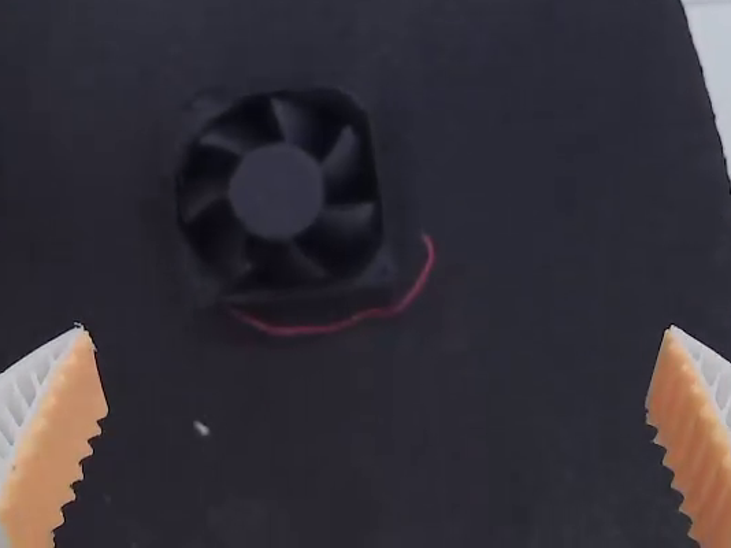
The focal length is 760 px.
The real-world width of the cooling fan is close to 9.1 centimeters.
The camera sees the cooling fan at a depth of 32.9 centimeters.
